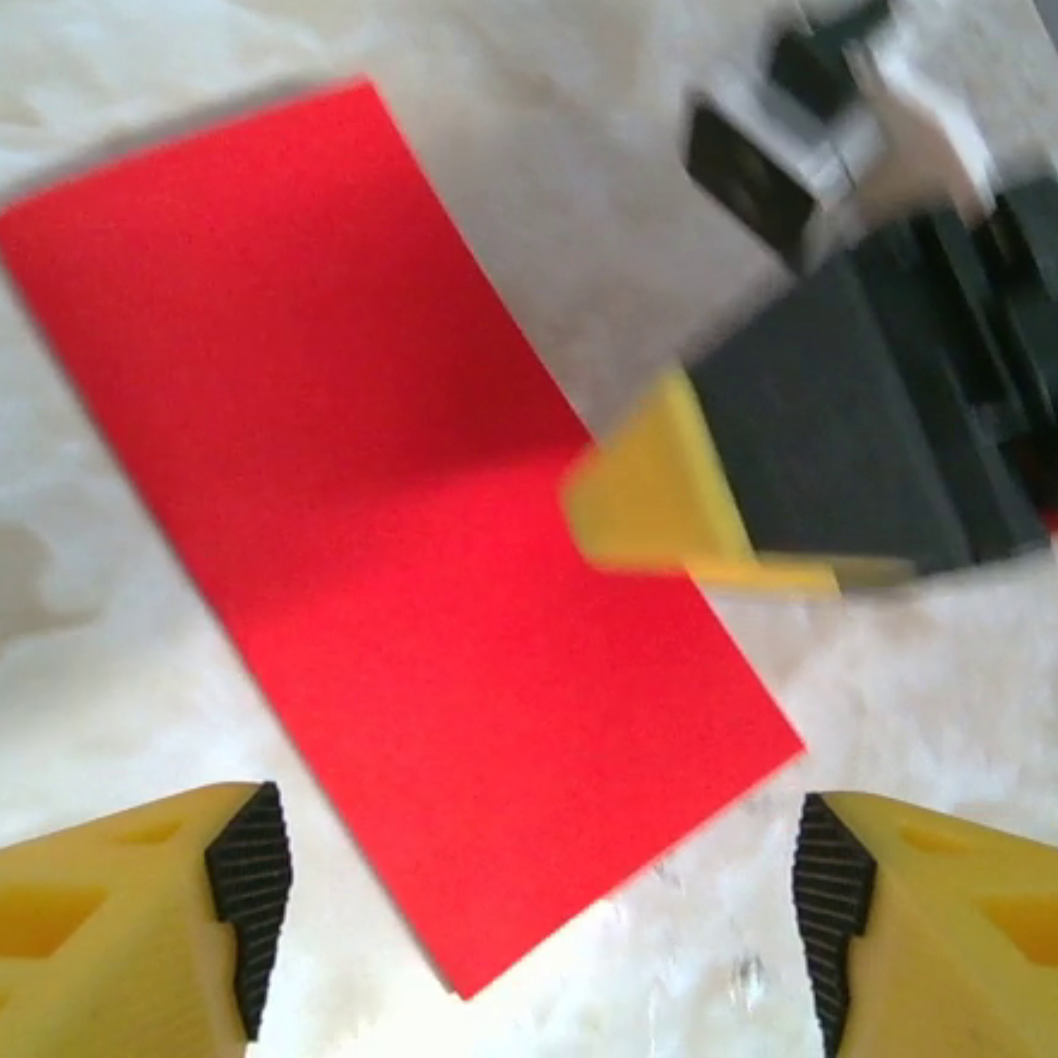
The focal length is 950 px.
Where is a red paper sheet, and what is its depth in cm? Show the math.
Pixel: (318, 395)
Endpoints: (157, 148), (630, 873)
Apparent span = √((630 - 157)² + (873 - 148)²) = 866 px
Actual span ≈ 21.4 cm
Depth = focal length · actual span / apparent span = 950 · 21.4 / 866 = 23.5 cm
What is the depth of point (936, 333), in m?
0.17
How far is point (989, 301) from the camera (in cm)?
16.1
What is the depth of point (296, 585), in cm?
21.5
